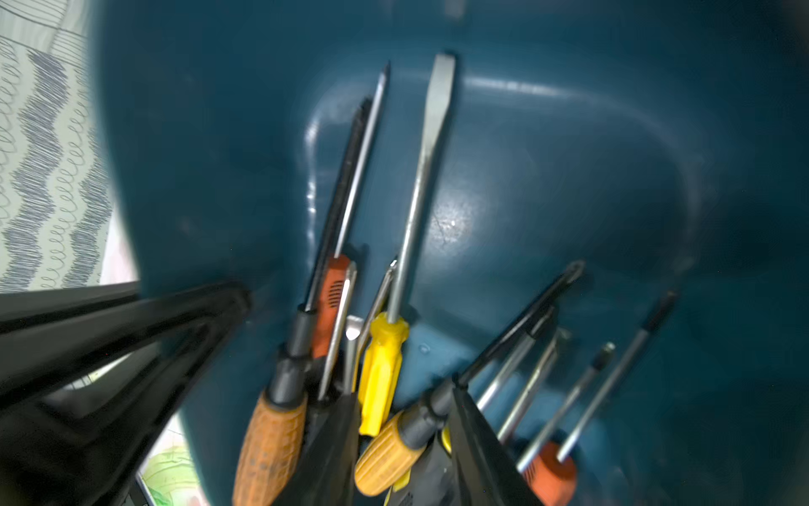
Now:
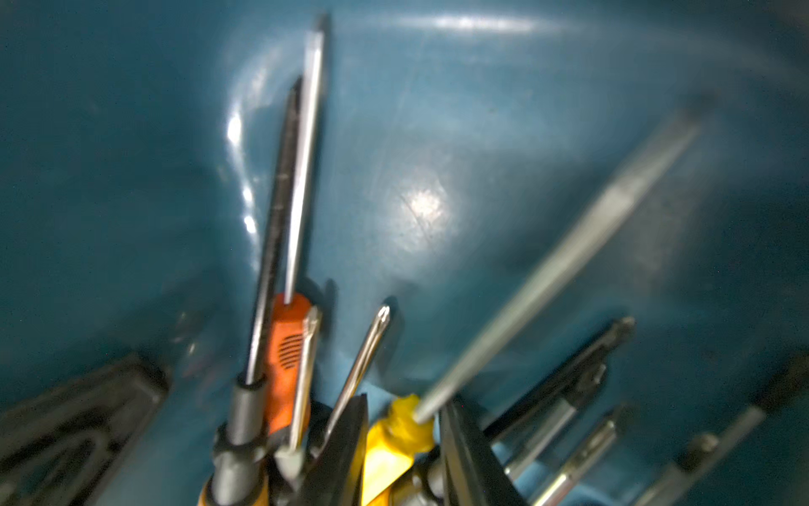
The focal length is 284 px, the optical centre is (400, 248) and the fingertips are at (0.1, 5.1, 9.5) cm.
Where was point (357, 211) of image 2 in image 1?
[389, 197]
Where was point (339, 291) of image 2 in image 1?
[370, 253]
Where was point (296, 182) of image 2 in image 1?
[357, 169]
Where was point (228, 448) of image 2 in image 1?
[287, 357]
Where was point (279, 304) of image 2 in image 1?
[331, 256]
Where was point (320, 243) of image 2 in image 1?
[361, 218]
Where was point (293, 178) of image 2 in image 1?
[356, 165]
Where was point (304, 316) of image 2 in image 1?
[346, 267]
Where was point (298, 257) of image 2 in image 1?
[348, 225]
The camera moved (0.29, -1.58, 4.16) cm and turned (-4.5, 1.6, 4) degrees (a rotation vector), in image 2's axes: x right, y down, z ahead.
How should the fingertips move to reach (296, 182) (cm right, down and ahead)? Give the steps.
Match in image 1: (357, 169)
Lens distortion: small
With the camera's turn undone = (357, 169) rotated by (4.5, -1.6, -4) degrees = (341, 148)
Shift in x = 341 - 296 = 45 px
Pixels from centre = 341 - 400 = -59 px
Depth = (focal length * move right - pixels from centre * move ahead) / shift = (284 * 0.29 - (-59) * 4.16) / 45 = (82.36 - (-245.44)) / 45 = 327.8 / 45 = 7.3 cm
Right of the camera = (x - centre x) * depth / focal length = (296 - 400) * 7.3 / 284 = -2.7 cm
Down from the camera = (y - centre y) * depth / focal length = (182 - 248) * 7.3 / 284 = -1.7 cm
From the fingertips = (right, down, depth) - fingertips = (-2.7, -1.7, 7.3) - (0.1, 5.1, 9.5) = (-2.8, -6.8, -2.2) cm
Between the fingers? no
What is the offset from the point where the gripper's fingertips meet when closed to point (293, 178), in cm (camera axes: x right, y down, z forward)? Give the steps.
Match in image 1: (356, 165)
Lens distortion: small
With the camera's turn undone = (356, 165) rotated by (4.5, -1.6, -4) degrees = (340, 143)
Shift in x = 340 - 293 = 47 px
Pixels from centre = 340 - 400 = -60 px
Depth = (focal length * move right - pixels from centre * move ahead) / shift = (284 * 0.29 - (-60) * 4.16) / 47 = (82.36 - (-249.6)) / 47 = 331.96 / 47 = 7.1 cm
Right of the camera = (x - centre x) * depth / focal length = (293 - 400) * 7.1 / 284 = -2.7 cm
Down from the camera = (y - centre y) * depth / focal length = (178 - 248) * 7.1 / 284 = -1.8 cm
From the fingertips = (right, down, depth) - fingertips = (-2.7, -1.8, 7.1) - (0.1, 5.1, 9.5) = (-2.8, -6.9, -2.4) cm
Between the fingers? no
